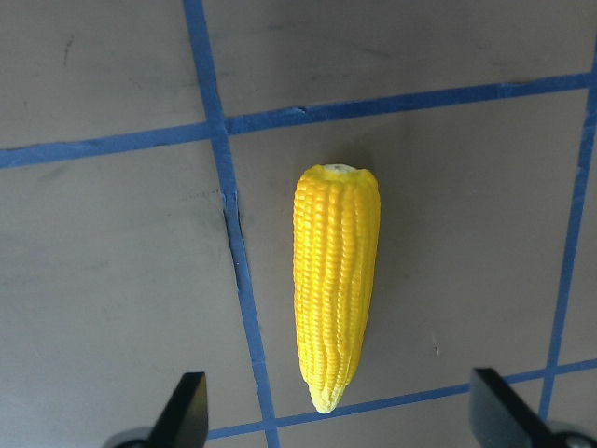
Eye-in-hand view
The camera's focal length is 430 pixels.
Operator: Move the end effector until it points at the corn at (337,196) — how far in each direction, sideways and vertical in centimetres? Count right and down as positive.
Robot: (0.7, -6.5)
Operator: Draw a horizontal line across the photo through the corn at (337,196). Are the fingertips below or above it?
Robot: below
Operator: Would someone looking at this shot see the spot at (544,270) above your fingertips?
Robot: yes
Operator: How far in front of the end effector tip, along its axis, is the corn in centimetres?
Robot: 8.1
